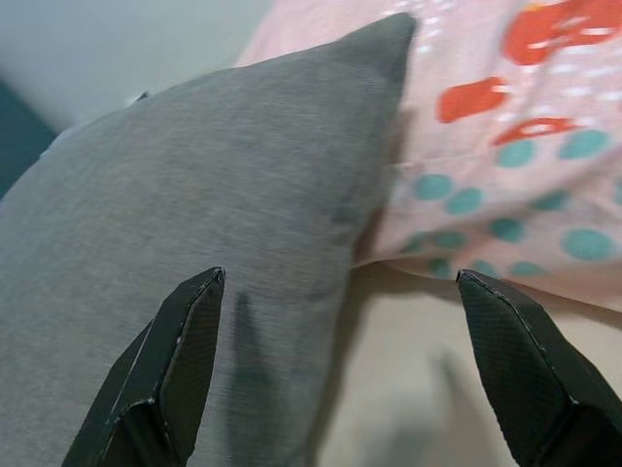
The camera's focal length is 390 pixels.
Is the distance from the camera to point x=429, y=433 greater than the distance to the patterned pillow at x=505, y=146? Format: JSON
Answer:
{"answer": true}
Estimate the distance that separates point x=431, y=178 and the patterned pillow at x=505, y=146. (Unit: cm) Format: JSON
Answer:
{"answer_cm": 3.0}
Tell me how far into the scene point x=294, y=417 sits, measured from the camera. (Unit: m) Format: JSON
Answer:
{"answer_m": 0.152}
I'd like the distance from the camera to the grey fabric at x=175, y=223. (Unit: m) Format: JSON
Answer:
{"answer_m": 0.146}
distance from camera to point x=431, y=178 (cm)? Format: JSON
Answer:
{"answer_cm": 16.6}
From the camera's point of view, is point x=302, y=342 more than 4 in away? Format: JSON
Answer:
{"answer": true}
